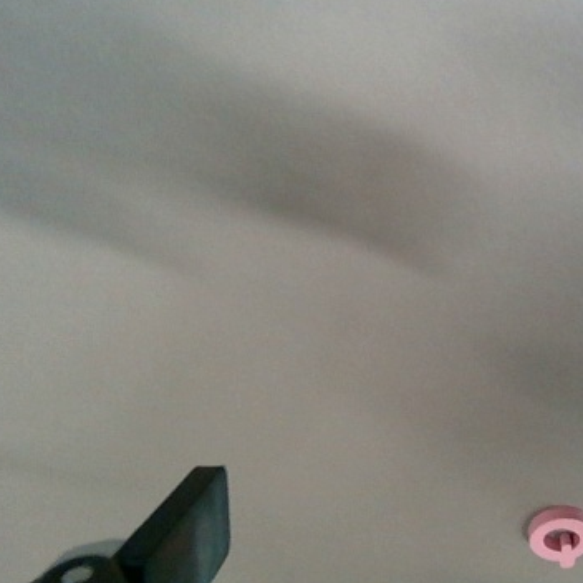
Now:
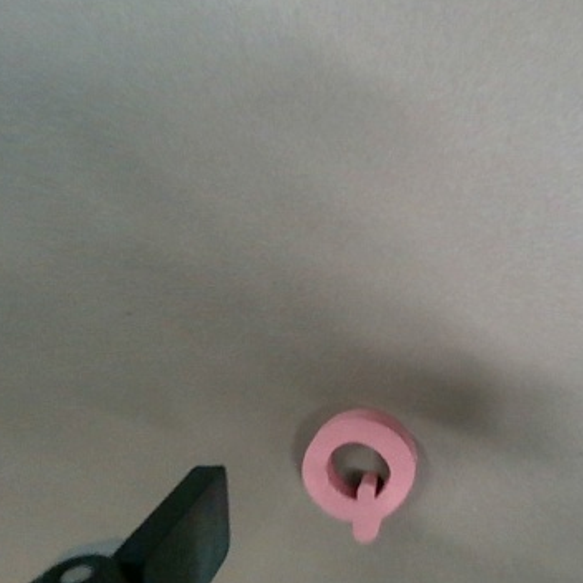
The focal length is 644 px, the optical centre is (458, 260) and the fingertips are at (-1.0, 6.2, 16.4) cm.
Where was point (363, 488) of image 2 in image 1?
[564, 546]
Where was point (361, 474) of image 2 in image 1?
[560, 537]
